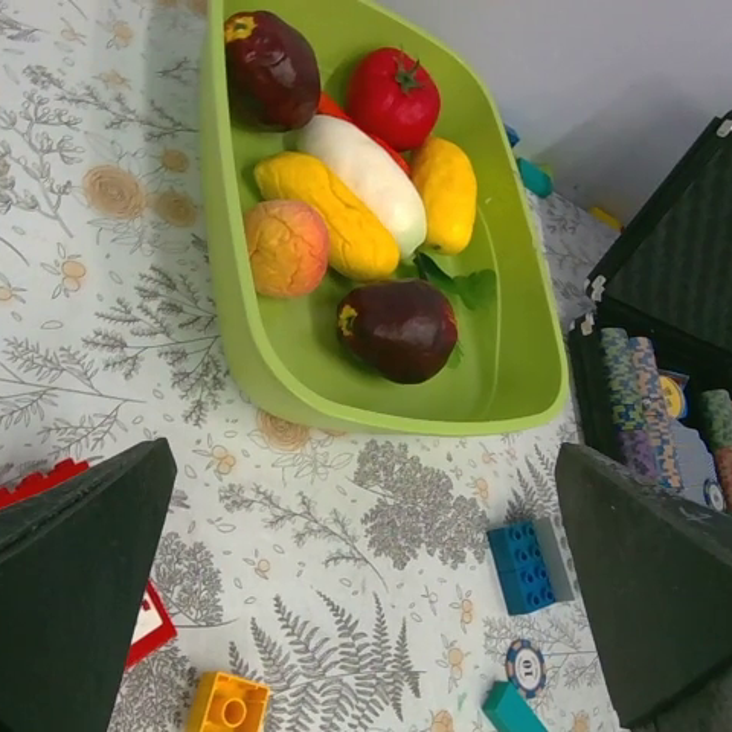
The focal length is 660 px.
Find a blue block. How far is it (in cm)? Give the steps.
Position in the image: (526, 583)
Endpoints: (503, 595), (550, 581)
Size in the image = √((550 - 503)² + (595 - 581)²) = 49 px
Physical size ≈ 3.8 cm
Distance = focal length × physical size / size in the image = 660 × 3.8 / 49 = 51.2 cm
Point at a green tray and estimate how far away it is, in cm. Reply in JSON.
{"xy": [494, 395], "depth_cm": 53.2}
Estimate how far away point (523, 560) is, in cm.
48.6
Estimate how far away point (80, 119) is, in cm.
41.8
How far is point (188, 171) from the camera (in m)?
0.455
